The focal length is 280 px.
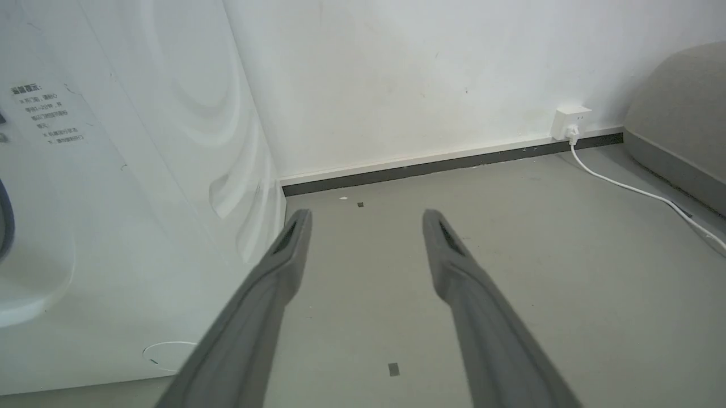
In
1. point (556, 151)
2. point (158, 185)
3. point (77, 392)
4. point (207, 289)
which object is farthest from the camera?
point (556, 151)

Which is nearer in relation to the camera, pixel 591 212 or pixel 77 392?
pixel 77 392

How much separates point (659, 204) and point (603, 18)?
51.1 centimetres

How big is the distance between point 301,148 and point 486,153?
57.0cm

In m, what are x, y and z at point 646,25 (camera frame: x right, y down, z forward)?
(0.790, -0.490, 0.716)

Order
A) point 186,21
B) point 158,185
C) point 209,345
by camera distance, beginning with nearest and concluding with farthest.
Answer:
point 209,345, point 158,185, point 186,21

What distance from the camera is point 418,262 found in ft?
2.120

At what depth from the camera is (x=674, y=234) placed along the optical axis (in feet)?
2.041

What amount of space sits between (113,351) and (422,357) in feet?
1.602

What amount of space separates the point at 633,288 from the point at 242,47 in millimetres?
980

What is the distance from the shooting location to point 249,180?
0.555 m

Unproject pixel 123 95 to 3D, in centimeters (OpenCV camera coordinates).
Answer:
(-21.0, -9.5, 24.1)

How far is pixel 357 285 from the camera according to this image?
2.017 ft

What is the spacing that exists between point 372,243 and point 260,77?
493 mm

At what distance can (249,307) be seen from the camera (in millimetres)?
72

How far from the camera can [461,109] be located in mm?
795

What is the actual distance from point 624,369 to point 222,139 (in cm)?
75.3

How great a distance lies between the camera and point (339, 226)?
29.95 inches

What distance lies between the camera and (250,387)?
2.34 inches

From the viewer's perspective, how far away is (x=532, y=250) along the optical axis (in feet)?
2.090

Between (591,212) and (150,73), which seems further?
(591,212)

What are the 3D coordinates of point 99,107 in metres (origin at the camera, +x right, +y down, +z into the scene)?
(-0.205, -0.075, 0.211)

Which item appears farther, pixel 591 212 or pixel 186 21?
pixel 591 212
